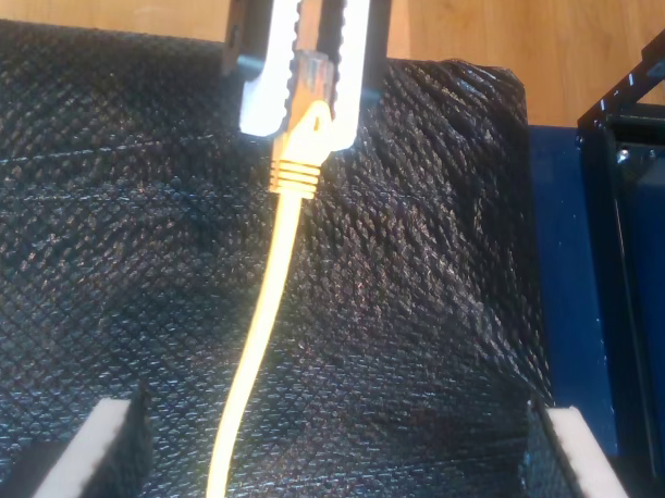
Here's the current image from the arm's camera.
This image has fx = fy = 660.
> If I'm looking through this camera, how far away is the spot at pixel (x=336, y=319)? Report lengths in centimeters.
around 51 centimeters
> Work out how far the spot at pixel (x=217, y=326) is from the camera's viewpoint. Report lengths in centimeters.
around 49 centimeters
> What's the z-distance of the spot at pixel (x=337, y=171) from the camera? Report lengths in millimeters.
around 531 millimeters
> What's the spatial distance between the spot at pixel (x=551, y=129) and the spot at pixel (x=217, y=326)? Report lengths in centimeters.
around 38 centimeters
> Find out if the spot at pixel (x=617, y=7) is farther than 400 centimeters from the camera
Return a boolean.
false
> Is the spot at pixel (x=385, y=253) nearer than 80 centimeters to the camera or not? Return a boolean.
true
